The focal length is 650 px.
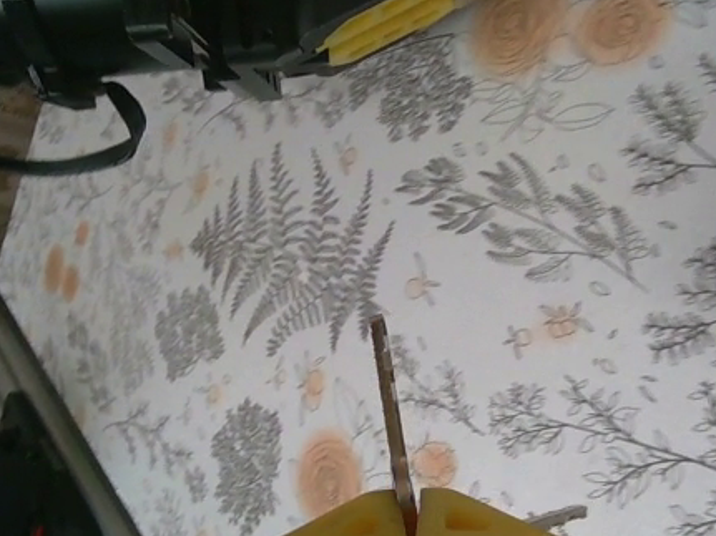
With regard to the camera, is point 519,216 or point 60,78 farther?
point 519,216

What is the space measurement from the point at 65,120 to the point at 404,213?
0.417 meters

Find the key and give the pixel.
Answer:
(391, 410)

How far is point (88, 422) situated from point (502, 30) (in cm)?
36.6

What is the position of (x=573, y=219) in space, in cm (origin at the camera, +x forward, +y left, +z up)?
(20.4, -6.9, 1.5)

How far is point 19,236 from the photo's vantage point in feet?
1.995

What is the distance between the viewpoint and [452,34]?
0.831 ft

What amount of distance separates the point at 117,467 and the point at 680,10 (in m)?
0.384

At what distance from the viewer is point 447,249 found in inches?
9.44

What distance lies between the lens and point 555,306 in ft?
0.669

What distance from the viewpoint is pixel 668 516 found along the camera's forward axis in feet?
0.556

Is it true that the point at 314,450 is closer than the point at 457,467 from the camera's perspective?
No

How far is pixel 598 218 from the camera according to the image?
19.8 cm

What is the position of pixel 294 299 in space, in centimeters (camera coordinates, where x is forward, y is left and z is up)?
(30.2, 2.9, -1.5)

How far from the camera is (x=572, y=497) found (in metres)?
0.190

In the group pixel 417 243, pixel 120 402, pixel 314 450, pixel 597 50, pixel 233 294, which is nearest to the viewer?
pixel 597 50

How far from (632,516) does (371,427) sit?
0.106 meters

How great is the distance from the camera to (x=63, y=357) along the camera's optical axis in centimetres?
49.0
